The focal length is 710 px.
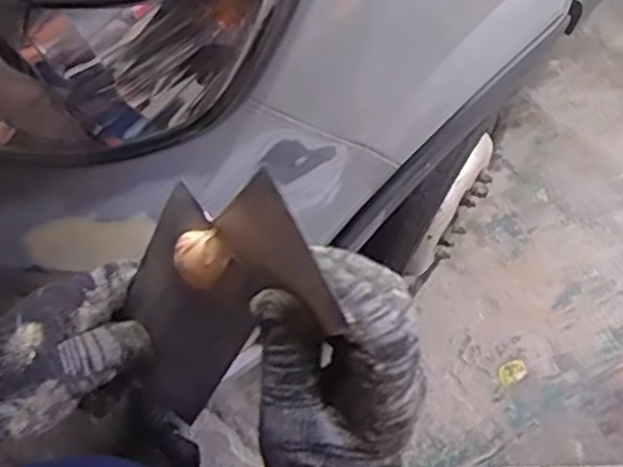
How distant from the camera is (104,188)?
578 millimetres

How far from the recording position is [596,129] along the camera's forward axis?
1.775m

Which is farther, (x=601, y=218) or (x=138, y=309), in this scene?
(x=601, y=218)

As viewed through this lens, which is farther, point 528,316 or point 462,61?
point 528,316

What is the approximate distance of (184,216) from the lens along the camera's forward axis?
1.191ft

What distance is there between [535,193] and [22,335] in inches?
59.30

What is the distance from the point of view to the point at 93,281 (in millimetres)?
390

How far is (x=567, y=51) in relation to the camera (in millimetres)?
1915

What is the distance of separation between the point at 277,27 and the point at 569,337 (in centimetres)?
132.4

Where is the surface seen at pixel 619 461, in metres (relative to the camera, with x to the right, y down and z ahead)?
(0.674, 0.500, 1.531)

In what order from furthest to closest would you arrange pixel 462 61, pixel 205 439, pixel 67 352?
pixel 205 439
pixel 462 61
pixel 67 352

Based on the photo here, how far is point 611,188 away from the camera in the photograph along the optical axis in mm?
1728

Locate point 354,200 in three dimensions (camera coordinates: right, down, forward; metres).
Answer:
(0.047, -0.036, 0.783)

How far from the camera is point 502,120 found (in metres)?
1.377

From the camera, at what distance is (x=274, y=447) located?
32.0 centimetres

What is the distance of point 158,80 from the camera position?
0.596 m

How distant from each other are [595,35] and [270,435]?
6.355 ft

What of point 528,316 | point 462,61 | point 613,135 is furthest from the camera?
point 613,135

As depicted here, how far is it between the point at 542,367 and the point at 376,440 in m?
1.375

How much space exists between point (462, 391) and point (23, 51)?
1.249 m

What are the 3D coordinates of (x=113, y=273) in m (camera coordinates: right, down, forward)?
(-0.108, 0.022, 0.396)

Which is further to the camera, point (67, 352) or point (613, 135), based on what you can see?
point (613, 135)

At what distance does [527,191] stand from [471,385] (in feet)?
1.621
